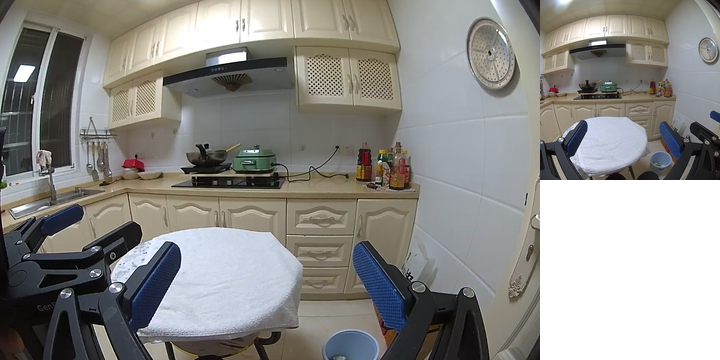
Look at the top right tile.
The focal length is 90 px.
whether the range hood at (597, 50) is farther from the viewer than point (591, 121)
yes

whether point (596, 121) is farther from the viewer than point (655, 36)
no

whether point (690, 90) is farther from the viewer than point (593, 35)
no

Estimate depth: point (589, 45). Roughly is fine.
approximately 1.27 m

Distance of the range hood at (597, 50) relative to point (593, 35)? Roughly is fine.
approximately 0.32 m

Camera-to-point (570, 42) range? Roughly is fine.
approximately 1.13 m

